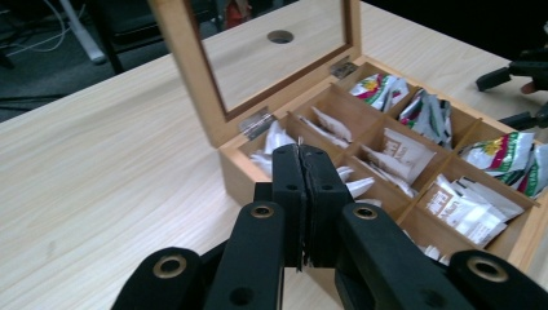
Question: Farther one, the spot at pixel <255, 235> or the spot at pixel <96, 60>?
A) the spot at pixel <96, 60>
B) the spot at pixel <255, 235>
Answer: A

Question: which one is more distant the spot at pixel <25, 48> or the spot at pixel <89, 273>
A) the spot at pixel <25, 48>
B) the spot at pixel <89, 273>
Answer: A

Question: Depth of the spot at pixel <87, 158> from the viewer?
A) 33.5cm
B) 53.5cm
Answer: A

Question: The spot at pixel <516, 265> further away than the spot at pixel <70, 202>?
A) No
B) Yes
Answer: A

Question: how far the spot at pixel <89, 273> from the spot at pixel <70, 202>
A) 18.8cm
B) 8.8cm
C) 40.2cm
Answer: B

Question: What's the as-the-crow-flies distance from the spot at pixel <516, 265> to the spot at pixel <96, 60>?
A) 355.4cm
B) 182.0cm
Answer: B

